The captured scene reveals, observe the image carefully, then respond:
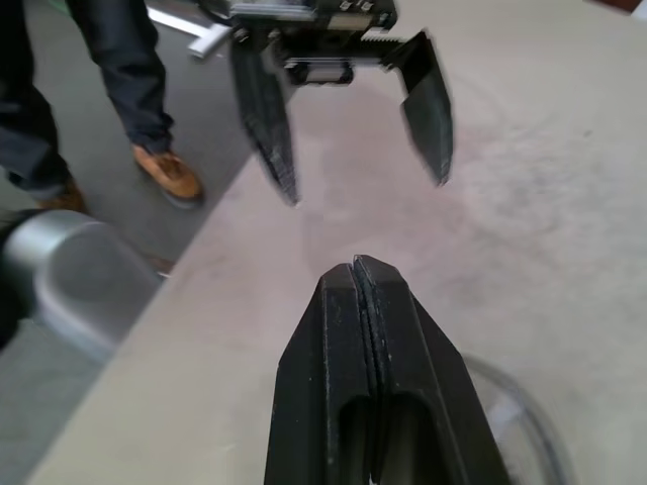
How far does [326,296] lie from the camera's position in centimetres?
7.5

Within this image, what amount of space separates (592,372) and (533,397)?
0.131 ft

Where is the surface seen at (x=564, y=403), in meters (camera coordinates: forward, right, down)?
(0.191, 0.118, 0.078)

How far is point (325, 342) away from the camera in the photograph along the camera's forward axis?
0.066 meters

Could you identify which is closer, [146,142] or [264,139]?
[264,139]

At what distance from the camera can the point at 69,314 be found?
11.37 inches

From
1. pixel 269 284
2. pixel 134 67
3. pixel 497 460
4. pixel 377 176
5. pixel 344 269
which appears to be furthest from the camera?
pixel 134 67

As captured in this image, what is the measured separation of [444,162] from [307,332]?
15.3 centimetres

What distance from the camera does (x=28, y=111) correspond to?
769 mm

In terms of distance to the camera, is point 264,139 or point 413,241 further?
point 413,241

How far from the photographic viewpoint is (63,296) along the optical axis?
0.934 feet

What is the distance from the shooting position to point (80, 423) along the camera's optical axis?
16.3cm

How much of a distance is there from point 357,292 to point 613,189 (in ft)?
0.999

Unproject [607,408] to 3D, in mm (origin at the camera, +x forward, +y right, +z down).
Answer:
(193, 140, 81)

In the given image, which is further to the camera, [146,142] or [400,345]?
[146,142]

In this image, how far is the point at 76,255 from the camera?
11.58 inches

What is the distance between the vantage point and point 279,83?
17.5 centimetres

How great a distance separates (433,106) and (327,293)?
15.6 centimetres

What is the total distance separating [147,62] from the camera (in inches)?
33.18

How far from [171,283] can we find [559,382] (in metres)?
0.201

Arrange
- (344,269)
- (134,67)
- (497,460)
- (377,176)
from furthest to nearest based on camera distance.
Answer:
(134,67), (377,176), (344,269), (497,460)

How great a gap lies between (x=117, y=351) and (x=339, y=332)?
0.509 feet

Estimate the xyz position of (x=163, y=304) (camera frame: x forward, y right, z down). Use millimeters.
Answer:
(197, -78, 31)
